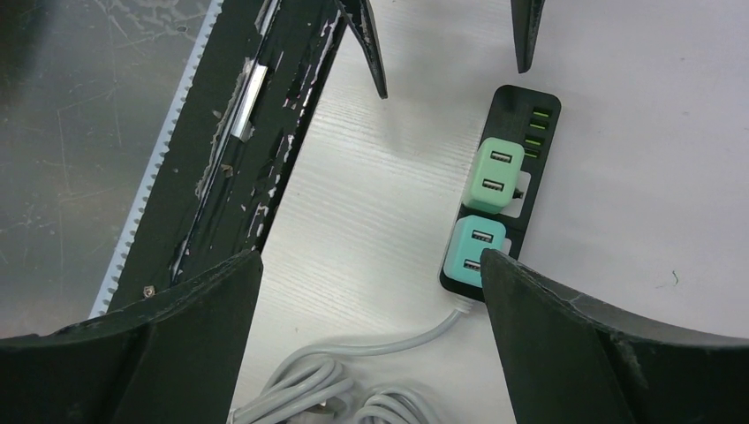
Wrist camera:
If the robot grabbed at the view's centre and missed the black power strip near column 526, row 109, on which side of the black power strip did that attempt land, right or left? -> left
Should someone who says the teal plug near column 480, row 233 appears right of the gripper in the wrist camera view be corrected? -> no
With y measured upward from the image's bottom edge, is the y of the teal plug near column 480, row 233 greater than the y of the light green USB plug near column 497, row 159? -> no
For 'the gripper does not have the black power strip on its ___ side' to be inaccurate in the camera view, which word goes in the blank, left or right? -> right
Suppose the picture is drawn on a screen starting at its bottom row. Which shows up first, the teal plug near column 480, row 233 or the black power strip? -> the teal plug
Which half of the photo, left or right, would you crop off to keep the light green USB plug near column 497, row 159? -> left
